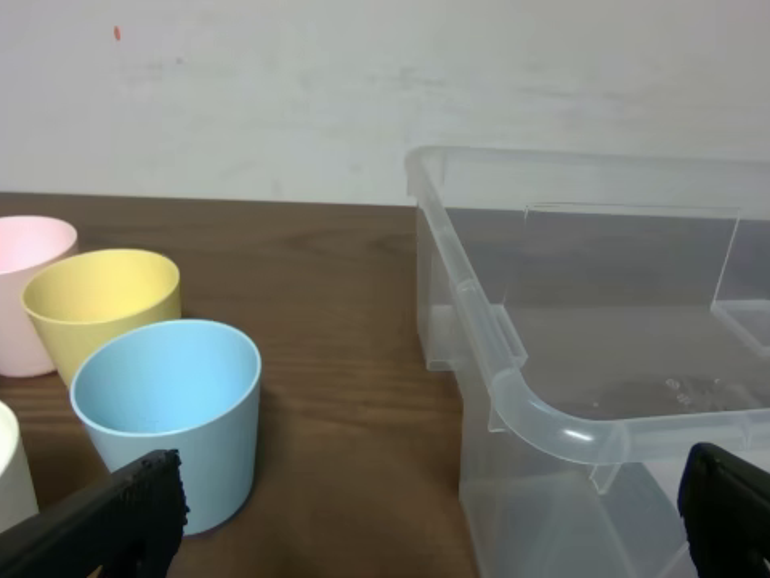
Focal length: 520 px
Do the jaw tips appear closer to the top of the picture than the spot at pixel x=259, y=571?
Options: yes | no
yes
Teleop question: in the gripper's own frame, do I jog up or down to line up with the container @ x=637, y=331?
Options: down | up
down
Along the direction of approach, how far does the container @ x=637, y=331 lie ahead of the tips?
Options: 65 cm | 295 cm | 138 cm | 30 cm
30 cm
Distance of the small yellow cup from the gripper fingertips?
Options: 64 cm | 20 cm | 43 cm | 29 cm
29 cm
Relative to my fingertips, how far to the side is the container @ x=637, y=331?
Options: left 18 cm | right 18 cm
right 18 cm
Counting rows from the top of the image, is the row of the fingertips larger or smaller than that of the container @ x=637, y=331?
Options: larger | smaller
larger
